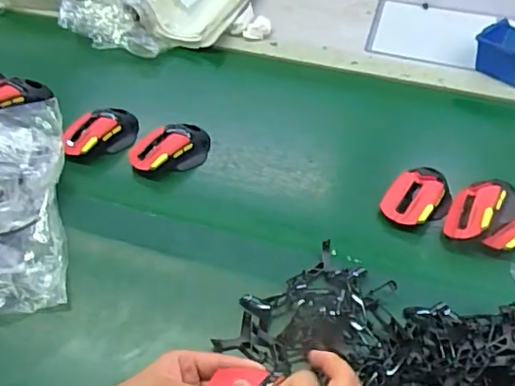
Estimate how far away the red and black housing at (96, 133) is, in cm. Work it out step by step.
Edges: (63, 138), (138, 125)
Actual span ~ 10.8 cm
Apparent span = sqrt((138 - 63)**2 + (138 - 125)**2) = 76 px
Focal length ~ 540 px
Distance from the camera = focal length * actual span / apparent span = 540 * 10.8 / 76 = 76.7 cm
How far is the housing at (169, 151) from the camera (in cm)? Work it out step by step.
Edges: (128, 159), (210, 139)
Actual span ~ 11.8 cm
Apparent span = sqrt((210 - 128)**2 + (159 - 139)**2) = 84 px
Distance from the camera = focal length * actual span / apparent span = 540 * 11.8 / 84 = 75.9 cm
